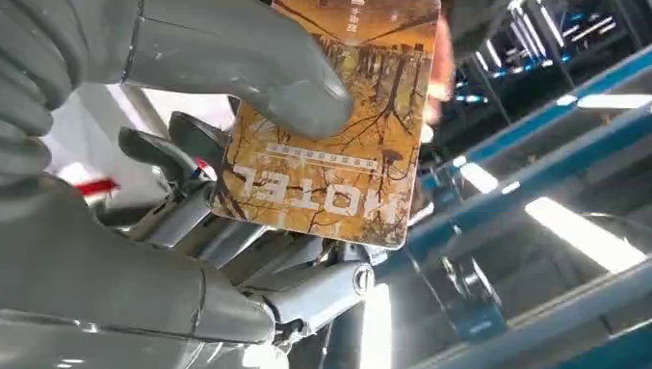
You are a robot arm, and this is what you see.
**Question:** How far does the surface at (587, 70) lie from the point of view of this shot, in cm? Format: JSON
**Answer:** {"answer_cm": 534}

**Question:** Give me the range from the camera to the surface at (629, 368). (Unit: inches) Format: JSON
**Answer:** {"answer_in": 76}

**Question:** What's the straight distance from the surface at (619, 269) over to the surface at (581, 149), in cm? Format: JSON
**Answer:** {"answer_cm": 177}

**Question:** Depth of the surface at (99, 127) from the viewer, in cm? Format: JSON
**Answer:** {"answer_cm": 134}

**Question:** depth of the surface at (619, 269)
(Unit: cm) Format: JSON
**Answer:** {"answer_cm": 229}

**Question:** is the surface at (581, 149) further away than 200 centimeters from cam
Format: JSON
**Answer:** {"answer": true}

